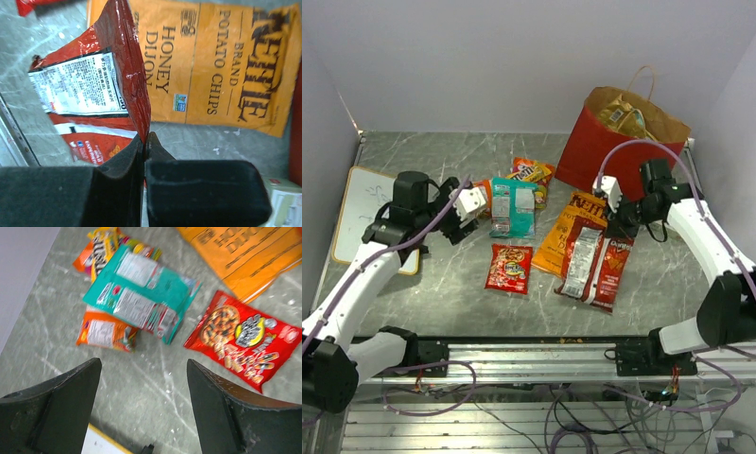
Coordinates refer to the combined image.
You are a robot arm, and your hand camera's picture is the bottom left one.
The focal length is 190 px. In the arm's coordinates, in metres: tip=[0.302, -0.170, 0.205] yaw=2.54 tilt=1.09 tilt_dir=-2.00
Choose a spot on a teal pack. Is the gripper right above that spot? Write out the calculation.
Teal pack: pixel (141, 298)
Spot straight below the gripper: (187, 372)
Offset right in the image: about -0.066 m
Offset up in the image: about 0.126 m
Image right, in the arm's axes = (cos(yaw), sin(yaw)) = (cos(2.54), sin(2.54)) = (-0.824, 0.566)
Image up, in the arm's axes = (-sin(yaw), cos(yaw)) = (-0.566, -0.824)
Move = offset right * image right + offset up * image up = -0.066 * (-0.824, 0.566) + 0.126 * (-0.566, -0.824) = (-0.017, -0.141) m
Goal = tip + move = (0.302, -0.170) + (-0.017, -0.141) = (0.285, -0.311) m
Length of the move = sqrt((-0.017)^2 + (-0.141)^2) = 0.142 m
Lined up (within 0.02 m)? 0.142 >= 0.02, so no
